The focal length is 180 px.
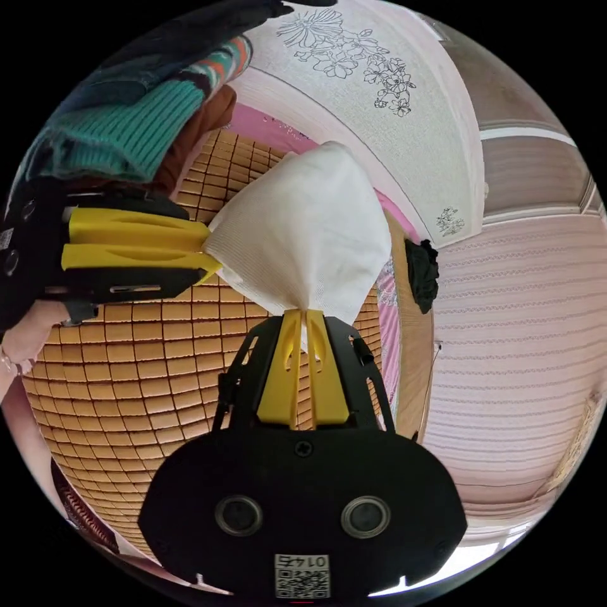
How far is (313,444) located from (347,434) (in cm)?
1.1

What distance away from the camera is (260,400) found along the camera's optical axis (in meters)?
0.065

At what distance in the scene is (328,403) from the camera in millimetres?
64

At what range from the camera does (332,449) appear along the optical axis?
1.73 inches

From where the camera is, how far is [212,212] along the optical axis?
203 mm

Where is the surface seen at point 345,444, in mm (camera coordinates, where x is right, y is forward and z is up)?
(13, 45, -41)

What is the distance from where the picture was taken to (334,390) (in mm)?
69

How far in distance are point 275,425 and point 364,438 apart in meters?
0.032

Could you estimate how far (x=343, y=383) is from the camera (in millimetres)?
71

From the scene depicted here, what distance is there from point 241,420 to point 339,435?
1.40 inches

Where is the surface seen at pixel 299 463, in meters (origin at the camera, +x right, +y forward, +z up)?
(-0.002, 0.040, -0.044)

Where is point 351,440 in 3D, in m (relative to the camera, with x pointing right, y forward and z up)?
(0.015, 0.046, -0.040)

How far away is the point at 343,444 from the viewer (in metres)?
0.045

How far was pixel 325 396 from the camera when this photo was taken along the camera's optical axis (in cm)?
6.6

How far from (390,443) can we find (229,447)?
5.1cm

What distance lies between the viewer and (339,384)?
0.231ft
